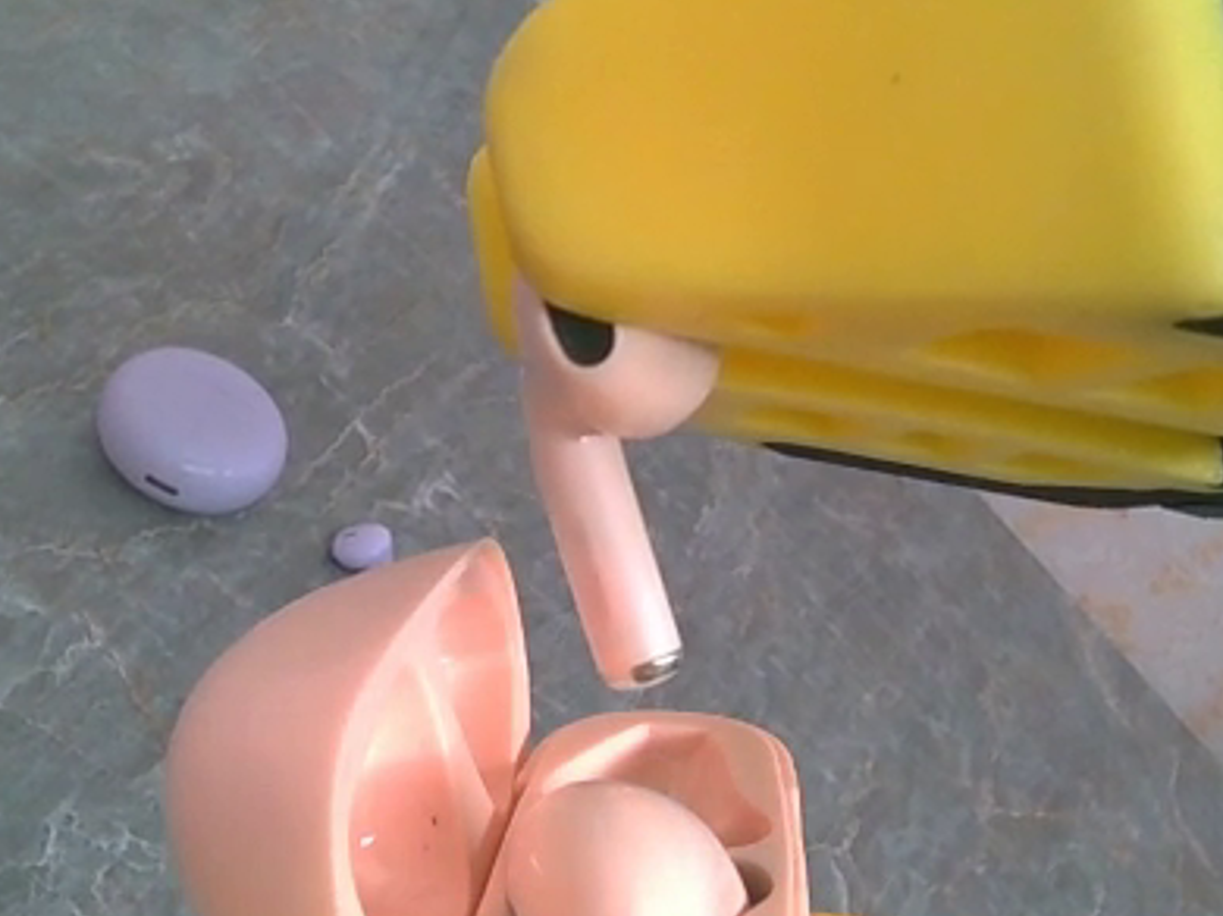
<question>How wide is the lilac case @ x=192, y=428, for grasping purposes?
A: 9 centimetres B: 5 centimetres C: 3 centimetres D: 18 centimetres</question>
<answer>B</answer>
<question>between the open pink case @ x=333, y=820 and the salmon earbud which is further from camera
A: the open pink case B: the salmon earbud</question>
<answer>B</answer>
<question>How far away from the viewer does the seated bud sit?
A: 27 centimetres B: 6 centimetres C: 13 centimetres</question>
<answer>B</answer>
